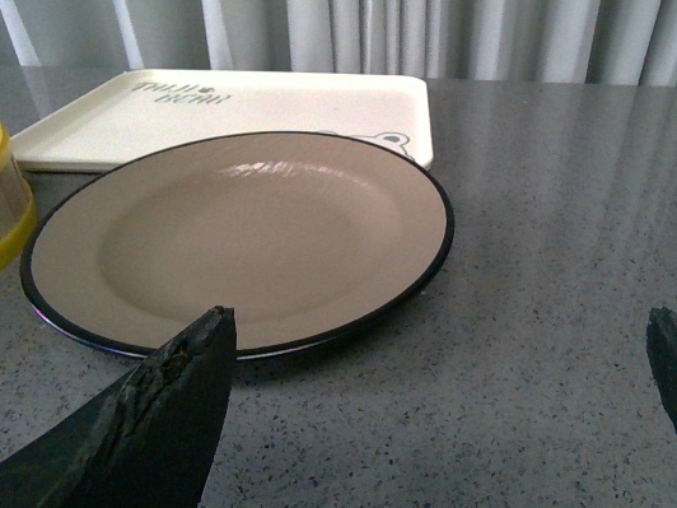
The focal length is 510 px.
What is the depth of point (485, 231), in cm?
36.4
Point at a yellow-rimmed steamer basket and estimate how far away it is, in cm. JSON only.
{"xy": [9, 209], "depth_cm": 32.5}
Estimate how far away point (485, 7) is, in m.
0.66
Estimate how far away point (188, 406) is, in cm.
8.2
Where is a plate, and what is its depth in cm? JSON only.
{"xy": [306, 231], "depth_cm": 33.0}
